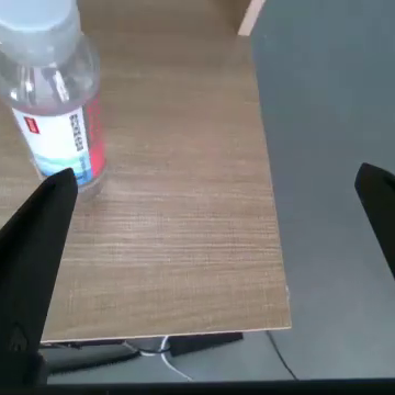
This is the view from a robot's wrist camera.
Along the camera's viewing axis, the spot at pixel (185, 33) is 16.2 inches out.
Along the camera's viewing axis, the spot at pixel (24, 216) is 3.6 inches out.
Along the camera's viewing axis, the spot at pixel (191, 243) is 13.3 inches out.
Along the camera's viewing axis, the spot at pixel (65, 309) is 11.5 inches out.
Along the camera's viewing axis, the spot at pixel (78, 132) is 8.1 inches out.
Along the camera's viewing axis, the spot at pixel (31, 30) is 5.7 inches out.
